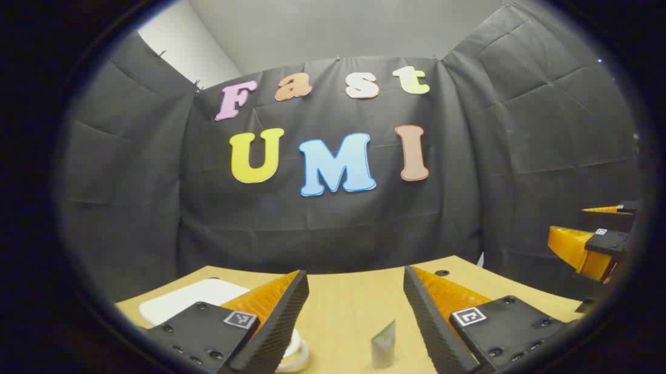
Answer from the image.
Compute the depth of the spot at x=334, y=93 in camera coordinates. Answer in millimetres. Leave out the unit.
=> 1146
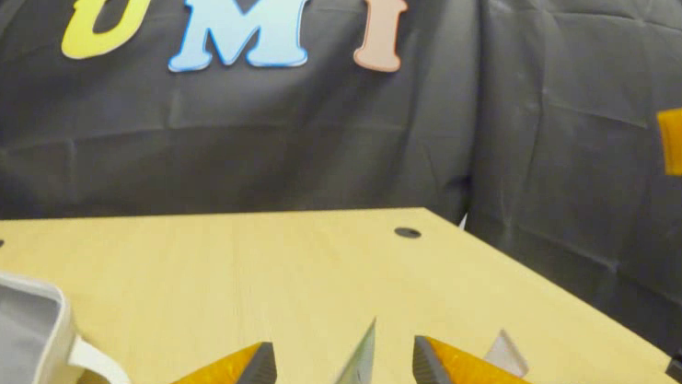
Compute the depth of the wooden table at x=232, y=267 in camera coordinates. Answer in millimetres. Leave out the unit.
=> 405
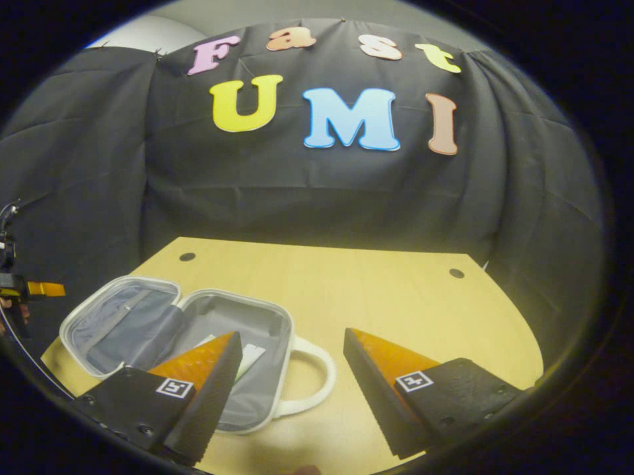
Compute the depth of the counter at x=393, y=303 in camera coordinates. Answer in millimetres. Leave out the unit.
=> 440
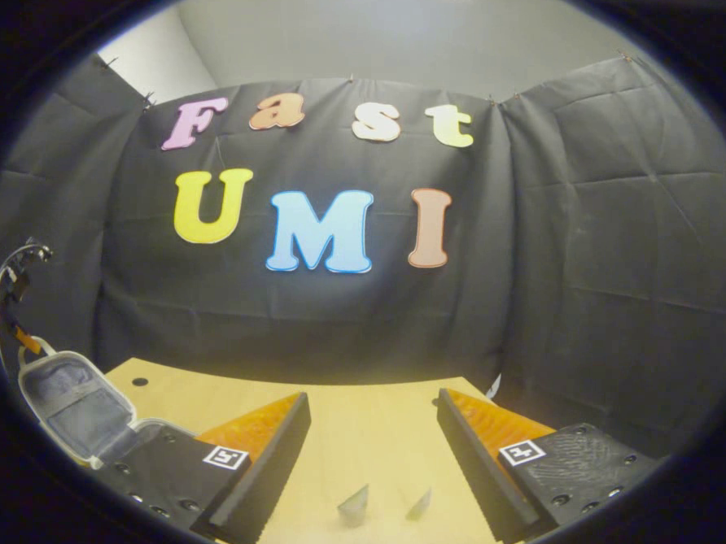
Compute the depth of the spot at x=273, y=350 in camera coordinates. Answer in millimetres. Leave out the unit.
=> 808
